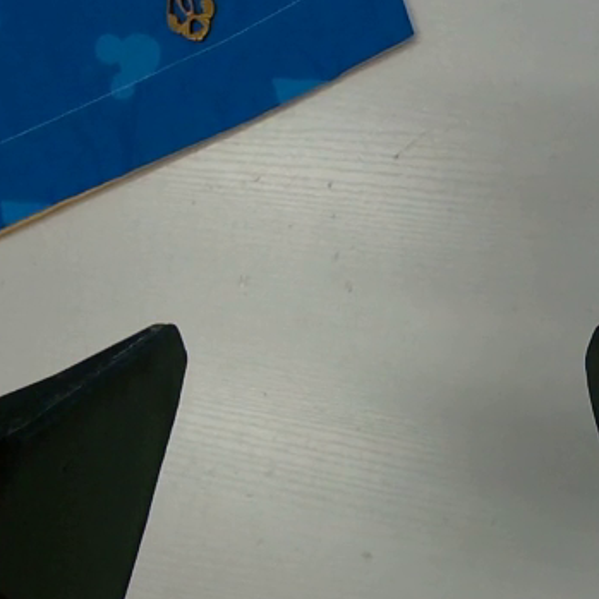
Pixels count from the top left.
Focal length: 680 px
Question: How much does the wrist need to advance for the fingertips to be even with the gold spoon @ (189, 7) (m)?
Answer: Something like 0.231m.

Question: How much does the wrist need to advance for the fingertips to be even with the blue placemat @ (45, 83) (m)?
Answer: Something like 0.206m.

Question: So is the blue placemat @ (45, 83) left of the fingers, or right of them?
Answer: Confirmed: left.

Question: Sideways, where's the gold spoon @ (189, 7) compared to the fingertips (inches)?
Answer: I'd say 3.9in left.

